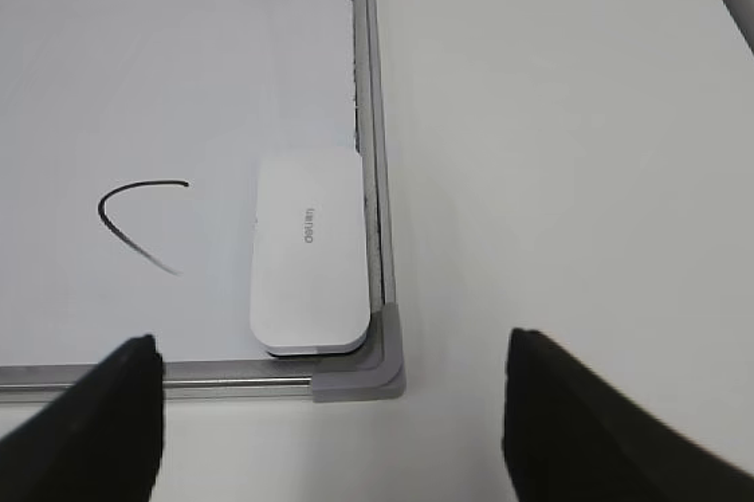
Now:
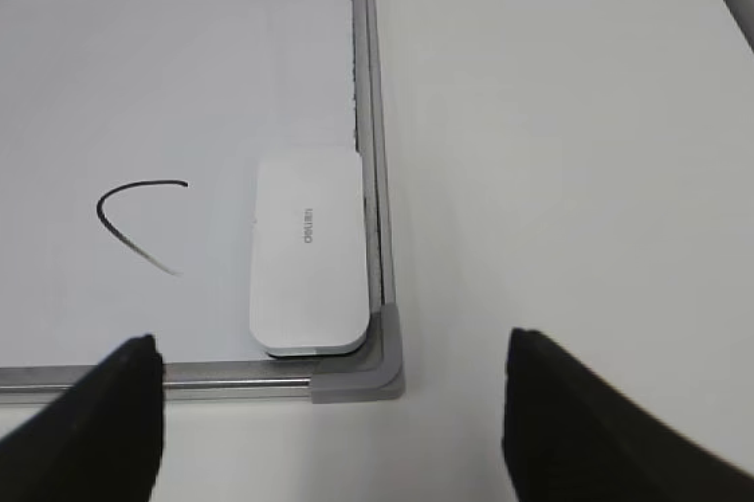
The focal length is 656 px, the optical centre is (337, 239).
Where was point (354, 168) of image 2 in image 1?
[355, 167]
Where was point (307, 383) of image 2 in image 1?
[308, 382]
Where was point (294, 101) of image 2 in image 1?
[295, 101]
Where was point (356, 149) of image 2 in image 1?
[356, 149]
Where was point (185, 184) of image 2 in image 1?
[186, 184]
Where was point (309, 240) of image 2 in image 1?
[310, 240]
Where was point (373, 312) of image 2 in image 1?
[374, 311]
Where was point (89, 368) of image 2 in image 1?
[89, 367]
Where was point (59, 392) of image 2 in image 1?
[60, 391]
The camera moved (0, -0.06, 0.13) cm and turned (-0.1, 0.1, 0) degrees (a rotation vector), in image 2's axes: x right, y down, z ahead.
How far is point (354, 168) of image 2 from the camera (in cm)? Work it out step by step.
Match in image 1: (355, 167)
Lens distortion: small
Without the rotation = (355, 167) rotated by (0.1, -0.1, 0) degrees = (354, 166)
Shift in y = 166 - 168 = -2 px, too small to triangulate
Estimated depth: about 40.2 cm
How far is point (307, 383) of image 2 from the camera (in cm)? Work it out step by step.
Match in image 1: (308, 382)
Lens distortion: small
Without the rotation = (308, 382) rotated by (0.1, -0.1, 0) degrees = (307, 381)
Shift in y = 381 - 383 = -2 px, too small to triangulate
Estimated depth: about 32.8 cm
